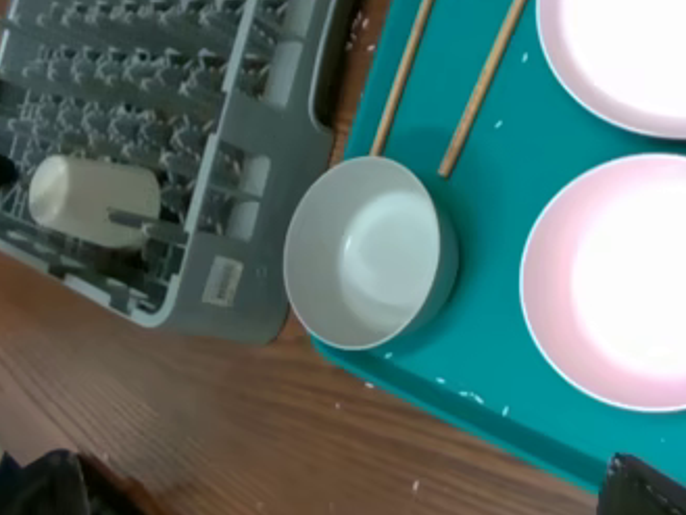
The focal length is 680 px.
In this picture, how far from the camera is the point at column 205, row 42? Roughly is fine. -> approx. 59 centimeters
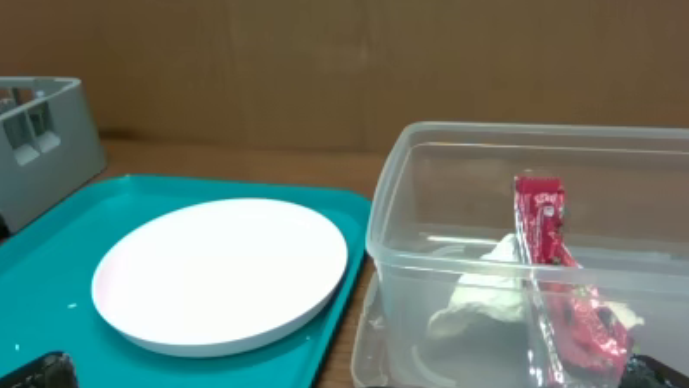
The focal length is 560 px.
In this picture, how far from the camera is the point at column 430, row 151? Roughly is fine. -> approx. 41 centimeters
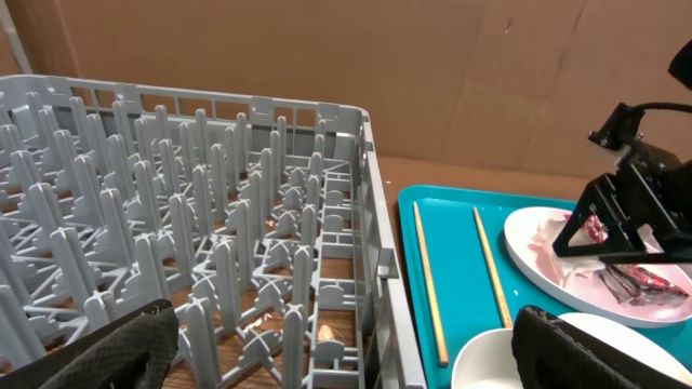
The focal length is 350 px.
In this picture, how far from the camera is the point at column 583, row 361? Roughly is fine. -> approx. 7 centimeters
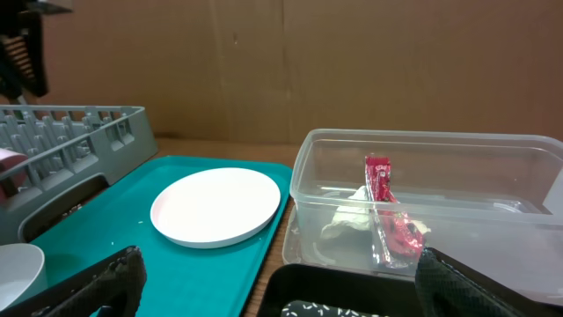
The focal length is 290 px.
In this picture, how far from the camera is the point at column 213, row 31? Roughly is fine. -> approx. 57 centimeters
